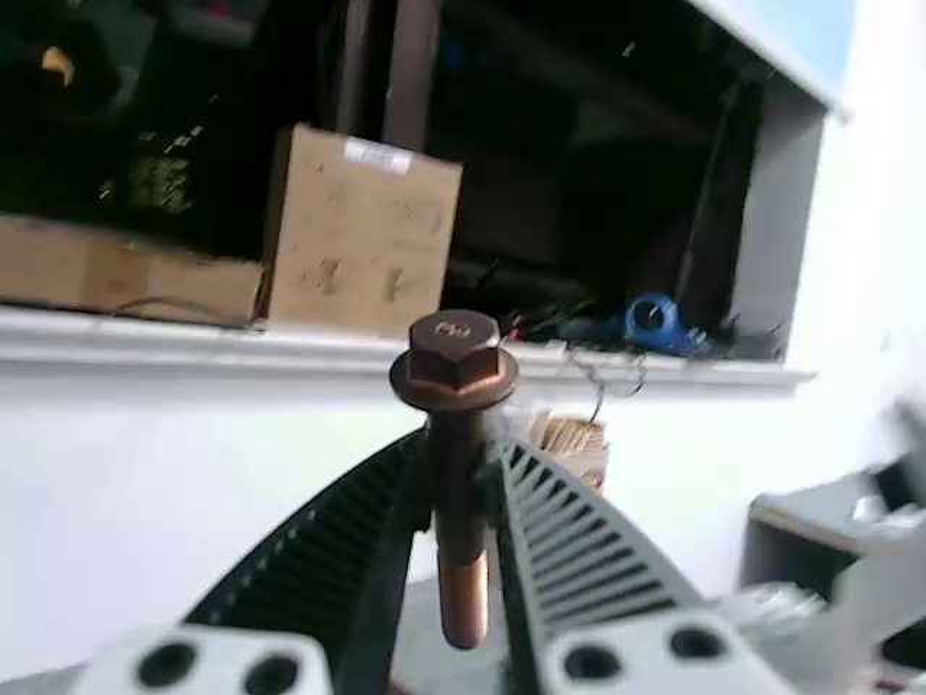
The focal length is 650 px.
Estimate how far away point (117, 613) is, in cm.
52.9
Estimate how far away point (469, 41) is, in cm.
80.7
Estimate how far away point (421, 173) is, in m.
0.664
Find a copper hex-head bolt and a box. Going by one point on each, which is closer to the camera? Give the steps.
Copper hex-head bolt: pixel (455, 372), depth ≈ 11.1 cm
Box: pixel (362, 210), depth ≈ 62.7 cm
Comparison: 11.1 < 62.7
Closer to the camera: copper hex-head bolt
